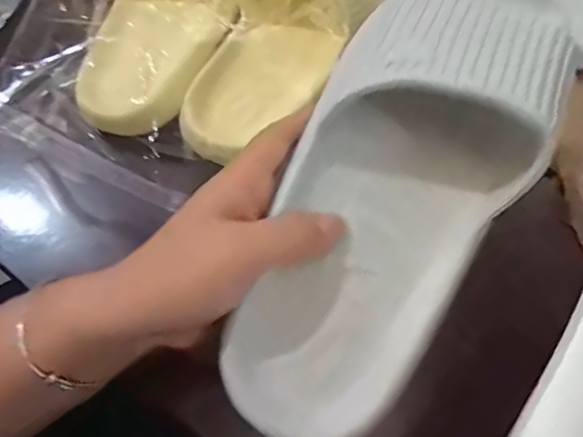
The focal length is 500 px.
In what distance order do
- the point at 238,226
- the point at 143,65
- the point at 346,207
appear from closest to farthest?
the point at 238,226 < the point at 346,207 < the point at 143,65

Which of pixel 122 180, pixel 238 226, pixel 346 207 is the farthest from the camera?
pixel 122 180

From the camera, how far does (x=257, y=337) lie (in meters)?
0.229

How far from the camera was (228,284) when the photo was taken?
0.222 meters

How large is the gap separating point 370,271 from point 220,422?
0.857ft

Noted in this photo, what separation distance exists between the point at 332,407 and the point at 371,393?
0.018m

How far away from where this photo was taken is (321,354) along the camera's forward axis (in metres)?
0.233

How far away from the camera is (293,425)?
0.223m

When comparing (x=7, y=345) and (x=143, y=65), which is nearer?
(x=7, y=345)

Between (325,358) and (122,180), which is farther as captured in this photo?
(122,180)

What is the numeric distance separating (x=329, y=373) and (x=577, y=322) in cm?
10.6

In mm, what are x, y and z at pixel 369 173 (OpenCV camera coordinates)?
(39, -23, 247)

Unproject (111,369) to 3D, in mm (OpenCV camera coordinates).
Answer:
(-84, 70, 245)

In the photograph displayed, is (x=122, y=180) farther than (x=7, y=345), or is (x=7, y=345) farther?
(x=122, y=180)

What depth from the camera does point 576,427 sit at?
0.529 ft

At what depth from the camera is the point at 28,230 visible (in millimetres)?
414

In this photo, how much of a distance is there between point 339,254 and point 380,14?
131 millimetres

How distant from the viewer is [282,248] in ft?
0.746

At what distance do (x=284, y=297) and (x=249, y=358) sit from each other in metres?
0.030

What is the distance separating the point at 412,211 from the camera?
0.244 m

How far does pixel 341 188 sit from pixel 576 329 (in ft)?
0.384

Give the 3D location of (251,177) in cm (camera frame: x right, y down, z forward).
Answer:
(-1.9, -2.0, 23.7)

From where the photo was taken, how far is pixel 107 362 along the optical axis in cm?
23.8
